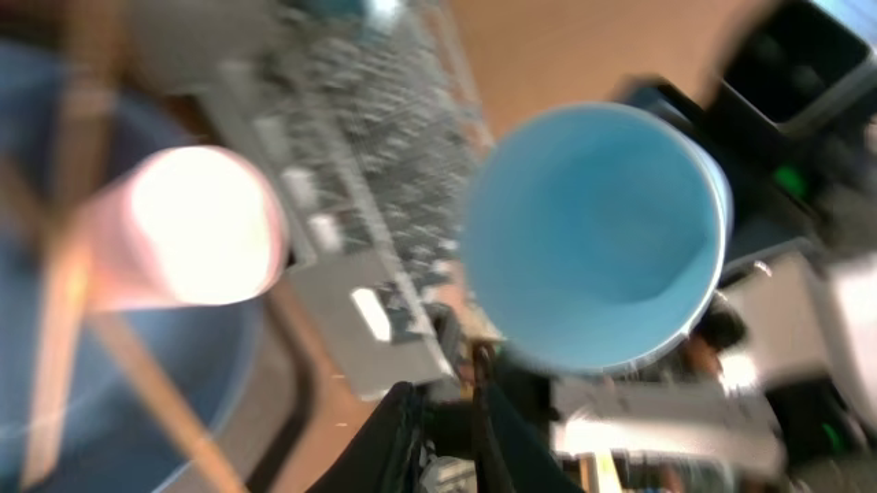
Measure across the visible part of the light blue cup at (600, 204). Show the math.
Real span ≈ 9.1 cm
Edges: (562, 371), (623, 105)
Apparent span = √((623 − 562)² + (371 − 105)²) = 273 px
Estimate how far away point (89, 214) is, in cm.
20.2
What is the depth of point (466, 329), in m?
0.692
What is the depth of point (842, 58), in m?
0.154
